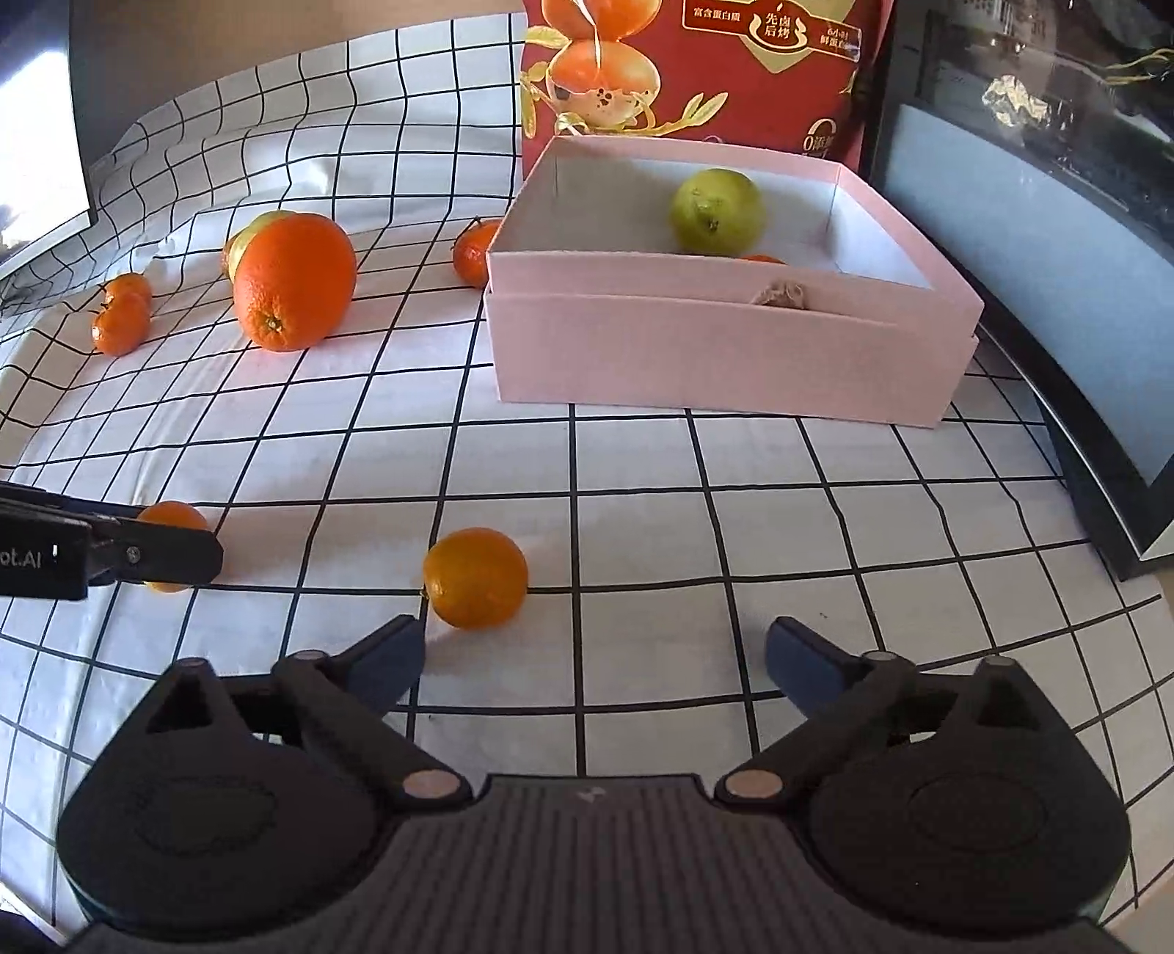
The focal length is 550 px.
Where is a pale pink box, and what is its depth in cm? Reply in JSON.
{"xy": [596, 310], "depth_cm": 18.6}
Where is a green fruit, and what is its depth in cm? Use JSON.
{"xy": [719, 213], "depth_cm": 27.2}
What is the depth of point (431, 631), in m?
0.157
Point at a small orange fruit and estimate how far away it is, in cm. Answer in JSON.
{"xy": [475, 571], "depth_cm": 14.5}
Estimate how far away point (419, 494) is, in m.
0.192
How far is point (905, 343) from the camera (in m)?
0.184
